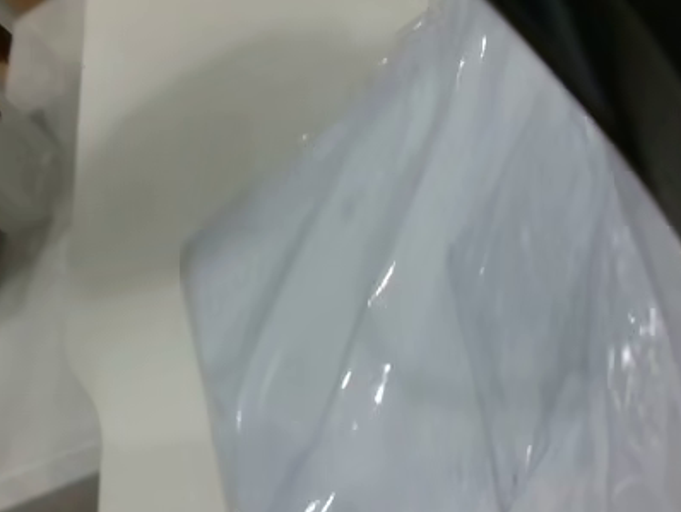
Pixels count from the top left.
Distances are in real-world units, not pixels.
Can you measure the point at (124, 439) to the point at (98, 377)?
38 mm
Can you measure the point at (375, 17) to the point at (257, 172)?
77 mm
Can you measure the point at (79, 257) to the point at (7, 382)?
597 mm
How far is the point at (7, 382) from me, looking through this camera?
1007 mm
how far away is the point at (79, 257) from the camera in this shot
462 mm
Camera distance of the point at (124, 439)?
380 mm
